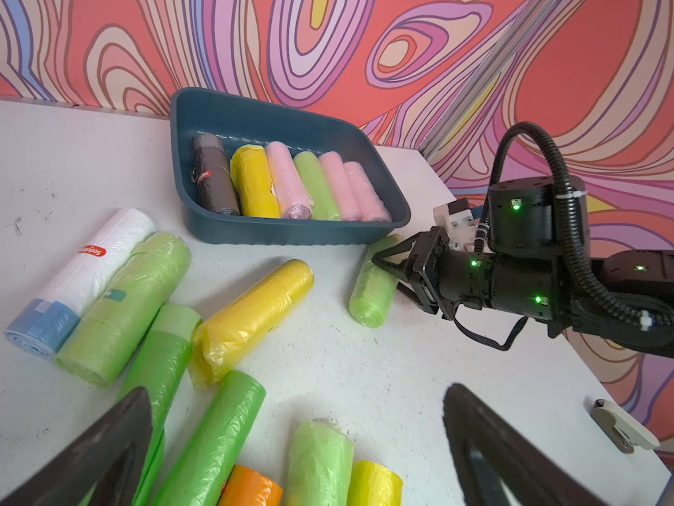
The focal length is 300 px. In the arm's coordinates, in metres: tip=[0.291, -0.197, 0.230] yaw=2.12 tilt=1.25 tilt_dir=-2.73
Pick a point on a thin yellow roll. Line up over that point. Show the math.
Thin yellow roll: pixel (376, 486)
Going straight down, the gripper lands at: (199, 478)
Error right in the picture ≈ 0.148 m
Error up in the picture ≈ 0.000 m
Picture right, in the arm's axes = (cos(yaw), sin(yaw)) = (cos(2.12), sin(2.12)) = (-0.522, 0.853)
Picture up, in the arm's axes = (-sin(yaw), cos(yaw)) = (-0.853, -0.522)
Move = error right × picture right + error up × picture up = 0.148 × (-0.522, 0.853) + 0.000 × (-0.853, -0.522) = (-0.077, 0.126) m
New position = tip + move = (0.291, -0.197) + (-0.077, 0.126) = (0.214, -0.071) m
Distance to move = √((-0.077)² + 0.126²) = 0.148 m
Lined up already (within 0.02 m)? 0.148 ≥ 0.02, so no
